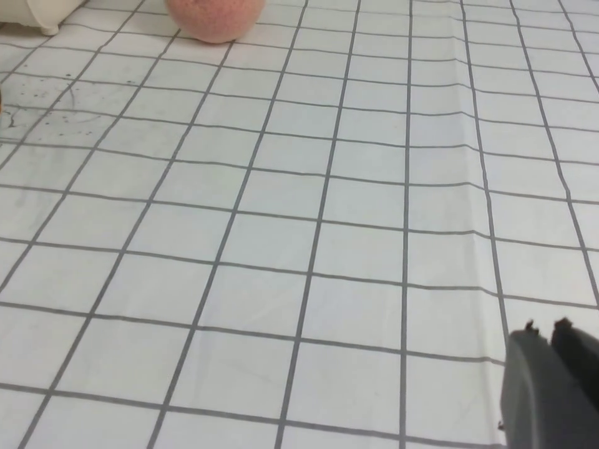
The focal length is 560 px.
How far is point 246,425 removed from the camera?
0.724 feet

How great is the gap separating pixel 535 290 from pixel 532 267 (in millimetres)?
15

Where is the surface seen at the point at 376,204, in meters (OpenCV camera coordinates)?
(0.043, -0.011, 0.315)

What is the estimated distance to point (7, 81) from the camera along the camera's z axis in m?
0.405

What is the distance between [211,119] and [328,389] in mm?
210

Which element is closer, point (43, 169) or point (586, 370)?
point (586, 370)

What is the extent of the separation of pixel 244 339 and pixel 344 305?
0.049 m

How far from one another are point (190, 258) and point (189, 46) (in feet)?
0.746

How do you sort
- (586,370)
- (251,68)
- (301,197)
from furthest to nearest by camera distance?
(251,68) → (301,197) → (586,370)

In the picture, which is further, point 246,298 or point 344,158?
point 344,158

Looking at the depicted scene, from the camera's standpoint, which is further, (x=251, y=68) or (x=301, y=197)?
(x=251, y=68)

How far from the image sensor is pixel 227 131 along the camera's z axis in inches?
14.39

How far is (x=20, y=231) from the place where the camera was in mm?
299

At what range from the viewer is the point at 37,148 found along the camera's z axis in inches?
13.79

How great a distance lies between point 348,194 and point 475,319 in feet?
0.338

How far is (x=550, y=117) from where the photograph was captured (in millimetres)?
380

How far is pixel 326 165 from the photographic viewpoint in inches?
13.43

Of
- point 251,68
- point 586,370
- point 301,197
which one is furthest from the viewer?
point 251,68

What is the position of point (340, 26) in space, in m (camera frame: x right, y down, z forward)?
(0.034, -0.166, 0.477)

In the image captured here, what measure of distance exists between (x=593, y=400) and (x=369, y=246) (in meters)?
0.204

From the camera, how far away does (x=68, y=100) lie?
38.9 centimetres

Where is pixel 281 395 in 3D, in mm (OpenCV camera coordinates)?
(-7, 70, 230)

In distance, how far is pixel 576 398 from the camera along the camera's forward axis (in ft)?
0.281
